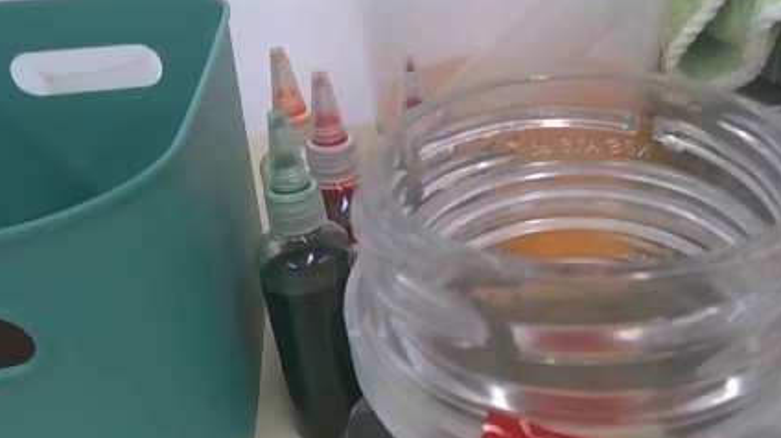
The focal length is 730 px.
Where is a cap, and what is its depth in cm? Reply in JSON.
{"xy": [297, 210], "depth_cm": 26.5}
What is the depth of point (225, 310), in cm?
25.0
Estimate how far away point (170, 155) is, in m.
0.218
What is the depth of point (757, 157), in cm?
6.9
